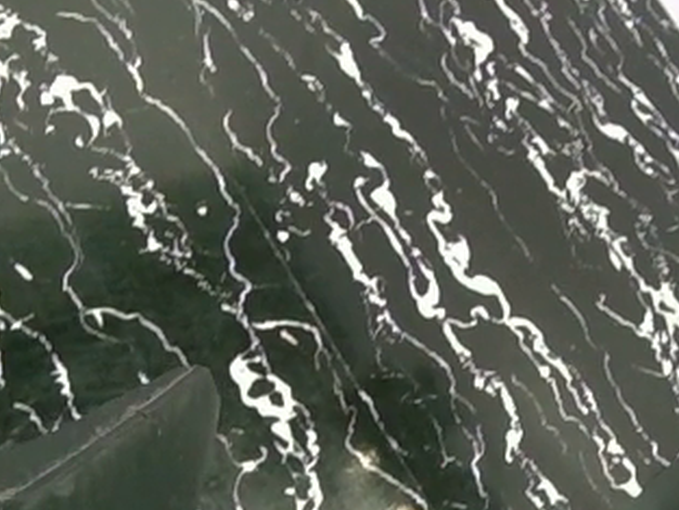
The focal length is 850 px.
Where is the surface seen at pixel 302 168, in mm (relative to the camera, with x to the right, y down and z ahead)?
(-21, -54, 546)

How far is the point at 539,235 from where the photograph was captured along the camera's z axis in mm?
602

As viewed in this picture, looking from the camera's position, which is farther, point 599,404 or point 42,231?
point 599,404

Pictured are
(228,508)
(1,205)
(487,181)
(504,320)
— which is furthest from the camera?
(487,181)

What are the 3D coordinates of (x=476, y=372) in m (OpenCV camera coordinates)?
(0.087, 0.074, 0.529)

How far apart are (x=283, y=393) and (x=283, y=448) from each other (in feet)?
0.100

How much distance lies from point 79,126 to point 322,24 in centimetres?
19.4

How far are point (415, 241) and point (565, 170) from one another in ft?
0.533

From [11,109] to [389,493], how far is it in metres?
0.294

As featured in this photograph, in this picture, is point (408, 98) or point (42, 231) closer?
point (42, 231)

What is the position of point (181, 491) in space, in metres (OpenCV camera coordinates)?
(-0.024, 0.037, 0.137)

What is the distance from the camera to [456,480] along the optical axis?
48.9 cm

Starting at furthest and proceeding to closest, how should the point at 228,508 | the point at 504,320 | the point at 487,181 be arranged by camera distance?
the point at 487,181, the point at 504,320, the point at 228,508

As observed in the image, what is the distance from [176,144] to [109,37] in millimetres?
78

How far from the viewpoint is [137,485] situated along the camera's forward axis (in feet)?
0.396

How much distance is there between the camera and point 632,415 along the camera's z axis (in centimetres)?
56.1

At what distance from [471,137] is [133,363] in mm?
297

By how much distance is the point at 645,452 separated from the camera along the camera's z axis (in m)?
0.552

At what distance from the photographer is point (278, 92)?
1.858 ft

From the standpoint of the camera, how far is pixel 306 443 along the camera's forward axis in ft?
1.529

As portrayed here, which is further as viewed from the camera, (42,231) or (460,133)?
(460,133)

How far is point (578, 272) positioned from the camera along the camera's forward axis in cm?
60.0

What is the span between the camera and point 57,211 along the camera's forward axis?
47.3 centimetres
